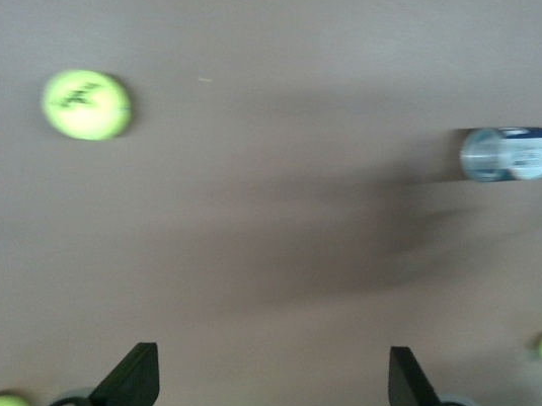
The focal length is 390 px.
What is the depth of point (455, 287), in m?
0.652
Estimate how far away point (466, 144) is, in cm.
56.5
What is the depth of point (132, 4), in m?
0.402
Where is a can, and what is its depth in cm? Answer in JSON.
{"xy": [538, 154], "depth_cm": 51.9}
